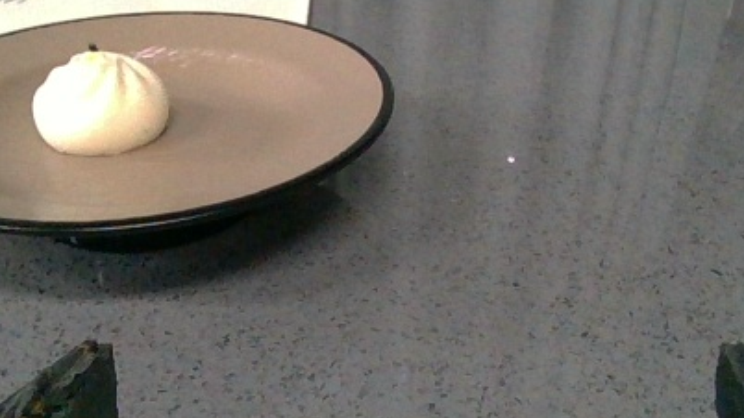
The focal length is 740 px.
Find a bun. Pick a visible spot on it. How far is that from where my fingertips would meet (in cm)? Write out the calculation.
Where the fingertips would meet: at (398, 364), depth ≈ 10.0 cm
Bun: at (100, 102), depth ≈ 30.9 cm
Ahead = object depth − fingertip depth = 30.9 − 10.0 = 20.9 cm
Right of the fingertips ≈ -10.9 cm
Down from the fingertips ≈ -6.3 cm
Straight-line distance = √(ahead² + right² + down²) = √(20.9² + (-10.9)² + (-6.3)²) = 24.4 cm
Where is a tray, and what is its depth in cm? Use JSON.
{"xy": [26, 6], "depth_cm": 58.6}
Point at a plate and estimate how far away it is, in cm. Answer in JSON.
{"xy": [285, 108], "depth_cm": 35.9}
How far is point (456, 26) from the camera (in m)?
0.560
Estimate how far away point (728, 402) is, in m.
0.099
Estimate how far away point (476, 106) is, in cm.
42.9
